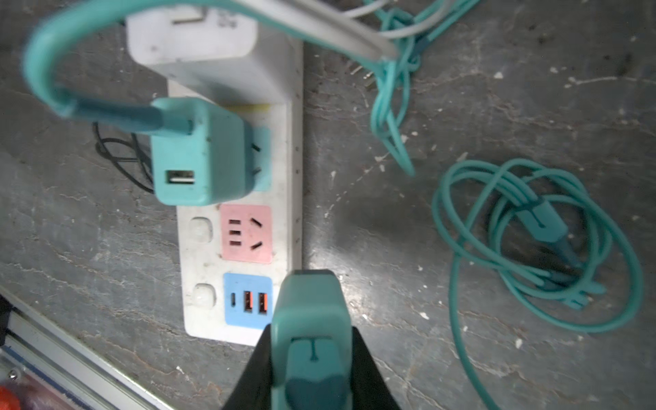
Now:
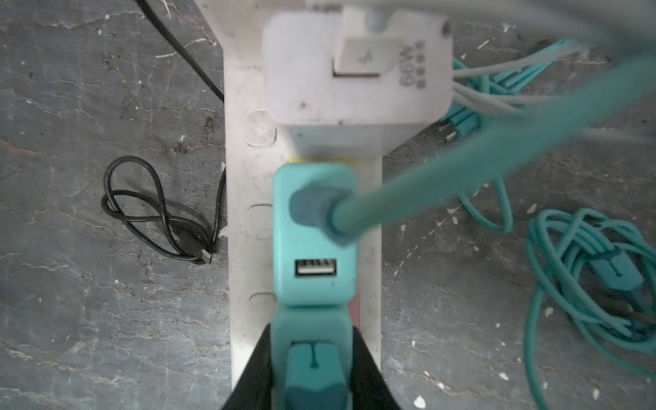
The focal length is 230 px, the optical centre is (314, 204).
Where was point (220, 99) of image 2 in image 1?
hidden
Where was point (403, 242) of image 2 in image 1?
[333, 187]
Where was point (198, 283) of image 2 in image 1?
[172, 214]
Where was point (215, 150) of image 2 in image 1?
hidden
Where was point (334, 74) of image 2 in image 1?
[173, 22]
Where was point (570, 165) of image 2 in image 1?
[508, 111]
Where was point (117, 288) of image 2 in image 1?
[118, 215]
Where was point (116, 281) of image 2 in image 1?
[117, 210]
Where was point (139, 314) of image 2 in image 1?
[134, 236]
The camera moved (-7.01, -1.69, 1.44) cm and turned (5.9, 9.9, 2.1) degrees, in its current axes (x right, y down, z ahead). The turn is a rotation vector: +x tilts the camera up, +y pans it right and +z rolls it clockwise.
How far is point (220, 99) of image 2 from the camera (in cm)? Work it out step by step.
Same point in image 1: hidden, so can't triangulate
Estimated depth ~ 14.2 cm
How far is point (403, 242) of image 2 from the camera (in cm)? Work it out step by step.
Same point in image 1: (333, 187)
Lens distortion: small
Without the rotation = (333, 187) rotated by (-5.9, -9.9, -2.1) degrees = (293, 211)
Parallax in x = 293 - 403 = -110 px
Pixels from centre = 293 - 314 = -21 px
Depth = (focal length * move right - pixels from centre * move ahead) / parallax = (230 * (-7.01) - (-21) * 1.44) / (-110) = (-1612.3 - (-30.24)) / (-110) = -1582.06 / (-110) = 14.4 cm
